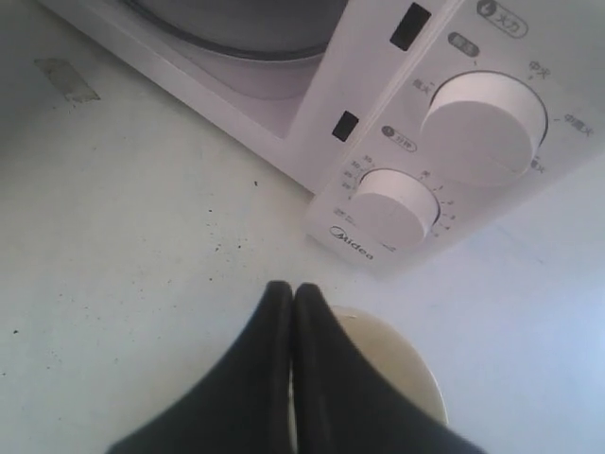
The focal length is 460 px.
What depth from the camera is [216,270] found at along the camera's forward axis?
1.137 ft

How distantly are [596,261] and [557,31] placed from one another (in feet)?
1.253

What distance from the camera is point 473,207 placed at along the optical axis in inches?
9.49

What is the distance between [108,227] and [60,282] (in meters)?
0.049

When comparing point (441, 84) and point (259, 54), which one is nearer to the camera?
point (441, 84)

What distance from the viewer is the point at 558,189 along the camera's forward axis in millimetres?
499

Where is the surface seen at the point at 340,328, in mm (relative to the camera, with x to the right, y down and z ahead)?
(8, 25, 97)

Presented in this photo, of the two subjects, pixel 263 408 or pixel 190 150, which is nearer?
pixel 263 408

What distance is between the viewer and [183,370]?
30.8cm

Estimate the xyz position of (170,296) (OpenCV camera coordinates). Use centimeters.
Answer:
(-9.2, 6.2, 32.9)

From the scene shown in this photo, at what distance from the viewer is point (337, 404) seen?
71 millimetres

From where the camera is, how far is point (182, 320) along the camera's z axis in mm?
323

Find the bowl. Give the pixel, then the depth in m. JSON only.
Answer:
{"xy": [402, 370], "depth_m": 0.294}

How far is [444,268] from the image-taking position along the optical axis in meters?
0.407

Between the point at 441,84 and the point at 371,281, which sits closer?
the point at 441,84

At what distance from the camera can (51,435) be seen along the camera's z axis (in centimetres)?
27.2

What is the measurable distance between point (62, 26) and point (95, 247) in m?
0.219

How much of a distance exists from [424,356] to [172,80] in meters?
0.289
